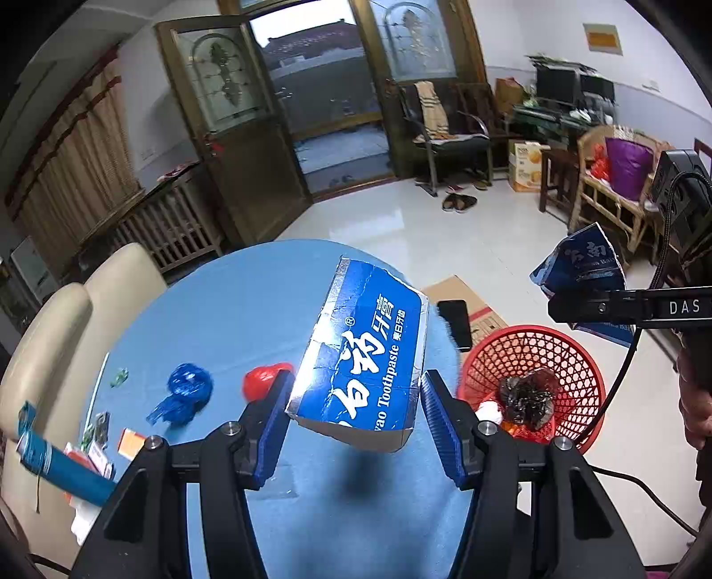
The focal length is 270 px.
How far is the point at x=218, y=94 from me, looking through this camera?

It's about 132.9 cm away.

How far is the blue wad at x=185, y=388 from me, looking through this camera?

It's about 33.9 cm away.

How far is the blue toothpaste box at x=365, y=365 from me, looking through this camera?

It's about 11.8 cm away.

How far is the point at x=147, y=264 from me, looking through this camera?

It's about 84.5 cm away.

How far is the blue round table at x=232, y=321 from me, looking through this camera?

It's about 50.3 cm away.

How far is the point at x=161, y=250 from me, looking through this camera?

It's about 188.2 cm away.

